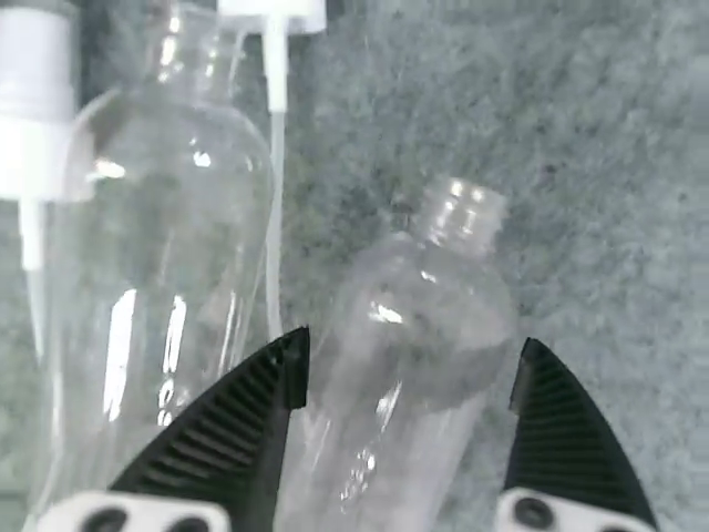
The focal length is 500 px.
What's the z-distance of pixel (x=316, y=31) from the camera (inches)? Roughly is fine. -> The camera is 5 in from pixel (x=316, y=31).
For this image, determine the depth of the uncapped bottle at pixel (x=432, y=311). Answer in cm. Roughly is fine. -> It's 14 cm away.
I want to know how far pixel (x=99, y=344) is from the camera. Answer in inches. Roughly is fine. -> The depth is 5 in.
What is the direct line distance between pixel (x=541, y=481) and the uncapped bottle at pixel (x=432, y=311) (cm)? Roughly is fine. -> Just about 6 cm.
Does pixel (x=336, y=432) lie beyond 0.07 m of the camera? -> yes
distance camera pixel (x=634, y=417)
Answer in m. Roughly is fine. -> Somewhere near 0.15 m.
